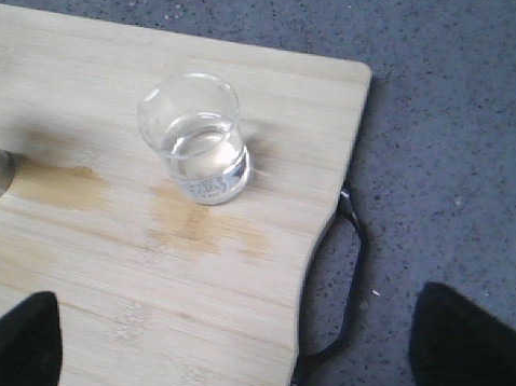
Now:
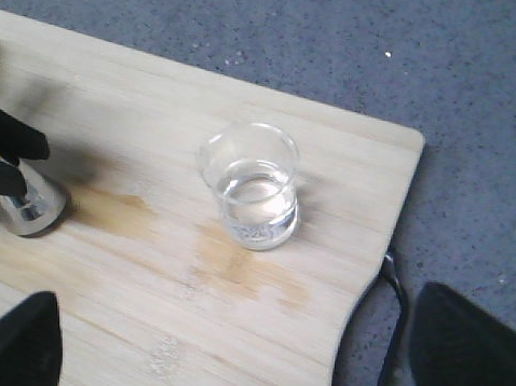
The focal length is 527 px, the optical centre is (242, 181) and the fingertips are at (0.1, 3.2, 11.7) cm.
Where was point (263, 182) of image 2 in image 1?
[211, 135]
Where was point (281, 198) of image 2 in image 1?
[230, 148]
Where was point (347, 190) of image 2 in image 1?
[296, 132]
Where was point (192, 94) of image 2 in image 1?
[132, 54]
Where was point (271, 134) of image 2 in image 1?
[207, 82]
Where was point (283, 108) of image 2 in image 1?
[226, 57]
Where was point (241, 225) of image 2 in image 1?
[192, 182]
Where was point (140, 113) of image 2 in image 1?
[80, 81]
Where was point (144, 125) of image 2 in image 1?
[85, 93]
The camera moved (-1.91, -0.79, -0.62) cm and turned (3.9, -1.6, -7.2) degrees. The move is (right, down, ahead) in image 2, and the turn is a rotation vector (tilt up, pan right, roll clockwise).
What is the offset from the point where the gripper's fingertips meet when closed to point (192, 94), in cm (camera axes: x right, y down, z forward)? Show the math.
Match in image 1: (132, 54)
Lens distortion: small
Without the rotation = (132, 54) rotated by (-3.9, 1.6, 7.2) degrees = (163, 80)
Shift in x = 163 - 192 = -29 px
Pixels from centre = 163 - 242 = -79 px
Depth = (focal length * move right - pixels from centre * move ahead) / shift = (527 * (-1.91) - (-79) * (-0.62)) / (-29) = (-1006.57 - 48.98) / (-29) = -1055.55 / (-29) = 36.4 cm
Right of the camera = (x - centre x) * depth / focal length = (192 - 242) * 36.4 / 527 = -3.5 cm
Down from the camera = (y - centre y) * depth / focal length = (94 - 181) * 36.4 / 527 = -6.0 cm
From the fingertips = (right, down, depth) - fingertips = (-3.5, -6.0, 36.4) - (0.1, 3.2, 11.7) = (-3.6, -9.2, 24.7) cm
Between the fingers? no
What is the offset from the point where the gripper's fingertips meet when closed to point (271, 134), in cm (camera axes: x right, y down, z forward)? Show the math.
Match in image 1: (207, 82)
Lens distortion: small
Without the rotation = (207, 82) rotated by (-3.9, 1.6, 7.2) degrees = (232, 116)
Shift in x = 232 - 271 = -39 px
Pixels from centre = 232 - 242 = -10 px
Depth = (focal length * move right - pixels from centre * move ahead) / shift = (527 * (-1.91) - (-10) * (-0.62)) / (-39) = (-1006.57 - 6.2) / (-39) = -1012.77 / (-39) = 26.0 cm
Right of the camera = (x - centre x) * depth / focal length = (271 - 242) * 26.0 / 527 = 1.4 cm
Down from the camera = (y - centre y) * depth / focal length = (134 - 181) * 26.0 / 527 = -2.3 cm
From the fingertips = (right, down, depth) - fingertips = (1.4, -2.3, 26.0) - (0.1, 3.2, 11.7) = (1.3, -5.5, 14.3) cm
Between the fingers? no
